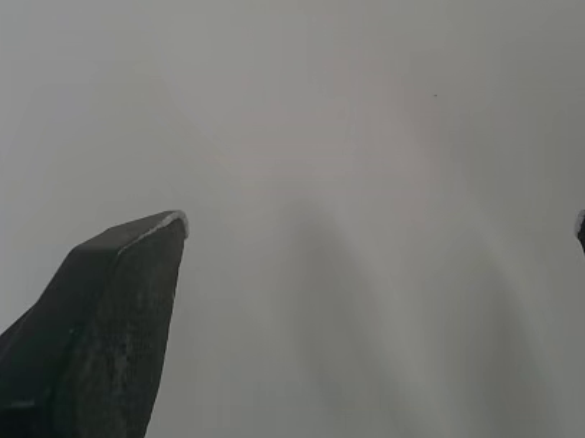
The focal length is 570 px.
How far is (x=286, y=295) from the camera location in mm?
158

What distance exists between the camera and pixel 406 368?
0.15 metres

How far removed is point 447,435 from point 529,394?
22mm

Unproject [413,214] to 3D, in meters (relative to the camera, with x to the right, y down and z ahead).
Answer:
(0.033, -0.001, 0.151)

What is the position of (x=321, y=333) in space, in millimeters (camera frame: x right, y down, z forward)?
(8, 31, 154)

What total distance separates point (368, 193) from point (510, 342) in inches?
2.08

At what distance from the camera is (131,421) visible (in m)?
0.08

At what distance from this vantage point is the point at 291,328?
15.6 centimetres

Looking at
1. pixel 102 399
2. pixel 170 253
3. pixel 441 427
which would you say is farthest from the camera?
pixel 441 427

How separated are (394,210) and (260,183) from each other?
0.129ft

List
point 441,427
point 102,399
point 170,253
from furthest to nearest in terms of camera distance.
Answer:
point 441,427, point 170,253, point 102,399

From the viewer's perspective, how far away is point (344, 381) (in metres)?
0.15

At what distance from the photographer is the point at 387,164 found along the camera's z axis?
155 millimetres

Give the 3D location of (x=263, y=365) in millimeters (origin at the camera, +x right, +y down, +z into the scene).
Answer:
(-7, 39, 156)

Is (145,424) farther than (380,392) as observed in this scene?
No

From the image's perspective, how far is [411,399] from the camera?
0.475 ft

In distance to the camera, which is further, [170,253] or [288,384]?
[288,384]

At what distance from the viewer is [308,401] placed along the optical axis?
0.15m

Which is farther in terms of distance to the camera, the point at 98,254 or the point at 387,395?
the point at 387,395

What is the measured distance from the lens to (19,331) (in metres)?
0.07

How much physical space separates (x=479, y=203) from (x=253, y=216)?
0.205 ft

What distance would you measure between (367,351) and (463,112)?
69mm

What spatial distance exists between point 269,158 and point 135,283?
0.09 m
